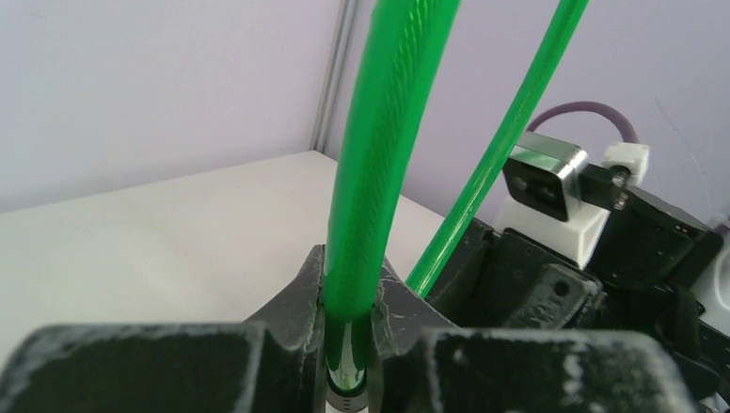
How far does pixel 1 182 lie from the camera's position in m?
0.473

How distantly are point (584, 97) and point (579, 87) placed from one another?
0.019 metres

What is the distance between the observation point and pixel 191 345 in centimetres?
3.4

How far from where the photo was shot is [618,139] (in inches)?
25.44

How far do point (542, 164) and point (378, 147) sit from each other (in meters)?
0.166

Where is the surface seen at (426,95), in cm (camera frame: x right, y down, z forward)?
(1.0, -1.9, 6.9)

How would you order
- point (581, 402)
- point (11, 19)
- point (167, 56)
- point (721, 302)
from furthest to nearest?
point (167, 56)
point (11, 19)
point (721, 302)
point (581, 402)

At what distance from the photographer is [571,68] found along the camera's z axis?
657 mm

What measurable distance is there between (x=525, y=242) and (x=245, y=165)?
635 mm

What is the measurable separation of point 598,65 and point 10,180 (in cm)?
83.7

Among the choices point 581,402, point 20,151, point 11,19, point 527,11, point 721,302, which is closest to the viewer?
point 581,402

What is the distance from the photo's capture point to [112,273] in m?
0.438

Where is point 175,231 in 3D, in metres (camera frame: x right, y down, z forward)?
(-0.254, 0.034, 0.533)

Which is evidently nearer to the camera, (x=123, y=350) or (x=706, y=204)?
(x=123, y=350)

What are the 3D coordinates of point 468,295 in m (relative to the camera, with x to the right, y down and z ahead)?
(0.062, 0.054, 0.245)

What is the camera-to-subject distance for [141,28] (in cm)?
52.7

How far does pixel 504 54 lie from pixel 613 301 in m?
0.560

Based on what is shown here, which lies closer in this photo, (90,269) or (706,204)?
(90,269)

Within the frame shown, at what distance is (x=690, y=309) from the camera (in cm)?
24.2

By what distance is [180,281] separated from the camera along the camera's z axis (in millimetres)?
455

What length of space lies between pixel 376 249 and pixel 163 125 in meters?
0.634

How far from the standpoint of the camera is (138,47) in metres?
0.536

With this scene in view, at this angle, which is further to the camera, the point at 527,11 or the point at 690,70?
the point at 527,11
